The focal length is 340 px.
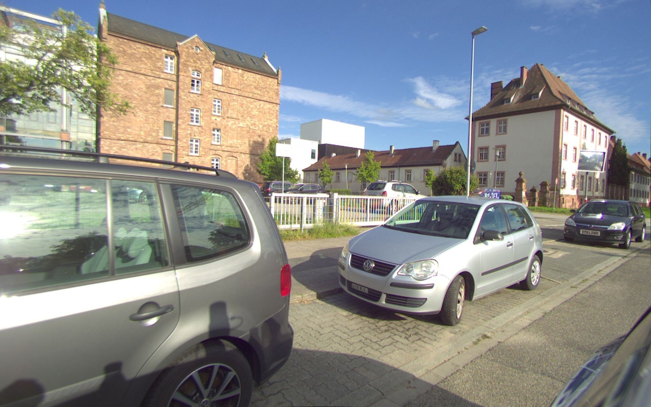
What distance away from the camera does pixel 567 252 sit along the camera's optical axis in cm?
875

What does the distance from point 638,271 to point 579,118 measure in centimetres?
4516

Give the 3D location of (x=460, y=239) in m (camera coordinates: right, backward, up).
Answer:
(1.71, -4.11, -0.47)

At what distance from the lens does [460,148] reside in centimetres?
5196

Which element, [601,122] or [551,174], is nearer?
[551,174]

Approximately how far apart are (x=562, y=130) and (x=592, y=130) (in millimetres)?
11445

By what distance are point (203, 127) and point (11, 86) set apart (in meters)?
39.4

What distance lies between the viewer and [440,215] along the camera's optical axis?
5750 mm

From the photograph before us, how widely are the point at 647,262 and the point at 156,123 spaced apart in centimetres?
4384

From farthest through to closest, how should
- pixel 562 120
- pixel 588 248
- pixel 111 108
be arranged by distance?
pixel 562 120 → pixel 588 248 → pixel 111 108

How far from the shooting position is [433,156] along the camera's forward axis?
53.0 m

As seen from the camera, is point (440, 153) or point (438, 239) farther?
point (440, 153)

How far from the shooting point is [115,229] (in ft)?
5.42

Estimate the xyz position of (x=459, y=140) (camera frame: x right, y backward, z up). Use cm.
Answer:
(2126, -5186, 878)

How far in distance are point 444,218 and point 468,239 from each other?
1.65 meters

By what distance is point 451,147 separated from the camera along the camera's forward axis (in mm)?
52065

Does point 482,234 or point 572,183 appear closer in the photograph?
point 482,234

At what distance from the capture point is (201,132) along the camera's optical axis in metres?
43.1

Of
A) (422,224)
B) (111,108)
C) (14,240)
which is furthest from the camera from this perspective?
(111,108)

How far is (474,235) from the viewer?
4274 millimetres

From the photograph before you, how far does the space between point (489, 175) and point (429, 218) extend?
4449cm

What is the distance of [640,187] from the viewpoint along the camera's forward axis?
68.1 m

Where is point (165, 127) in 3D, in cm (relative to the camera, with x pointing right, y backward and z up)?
(-1910, -4135, 856)
